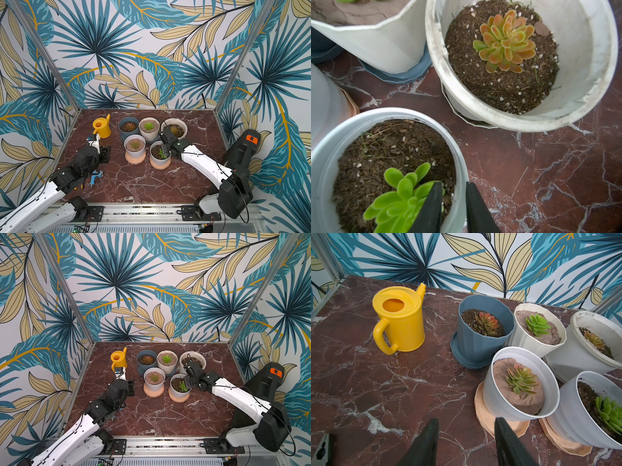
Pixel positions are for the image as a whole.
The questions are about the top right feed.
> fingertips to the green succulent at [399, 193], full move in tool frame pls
Left 1.8 in, down 0.6 in, forward 0.3 in
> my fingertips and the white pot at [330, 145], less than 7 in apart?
Yes
